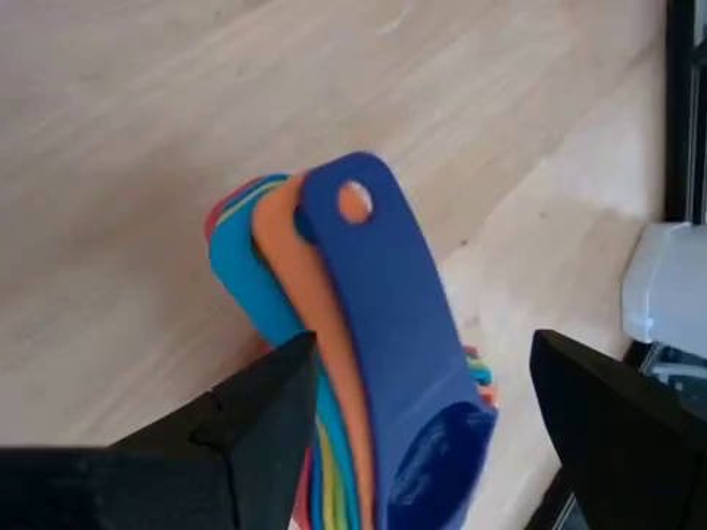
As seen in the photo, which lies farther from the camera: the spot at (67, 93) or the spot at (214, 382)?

the spot at (214, 382)

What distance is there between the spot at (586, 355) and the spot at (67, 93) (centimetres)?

about 13.7 cm

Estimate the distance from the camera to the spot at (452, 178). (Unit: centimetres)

about 23.6 cm

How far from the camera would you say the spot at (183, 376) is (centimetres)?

about 16.2 cm

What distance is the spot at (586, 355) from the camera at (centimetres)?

about 8.7 cm

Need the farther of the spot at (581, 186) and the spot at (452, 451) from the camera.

the spot at (581, 186)

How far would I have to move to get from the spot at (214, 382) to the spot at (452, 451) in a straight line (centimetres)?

about 8.6 cm

